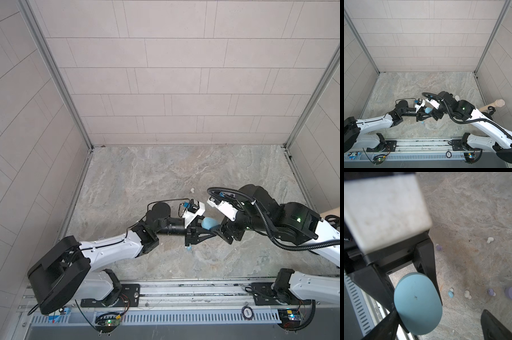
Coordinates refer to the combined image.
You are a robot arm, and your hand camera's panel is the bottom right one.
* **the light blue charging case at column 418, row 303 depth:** 0.093 meters
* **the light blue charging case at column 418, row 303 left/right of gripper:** left
